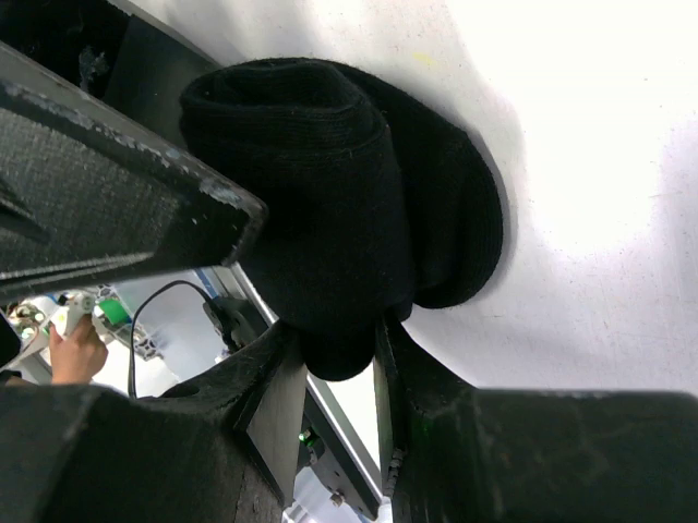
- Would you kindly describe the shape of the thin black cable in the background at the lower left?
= The cable bends into a curved arch.
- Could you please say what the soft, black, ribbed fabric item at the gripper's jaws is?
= It looks like a folded or rolled-up sock.
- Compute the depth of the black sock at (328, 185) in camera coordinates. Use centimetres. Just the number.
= 8.7
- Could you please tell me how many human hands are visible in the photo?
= One human hand is visible, at the left side of the photo.
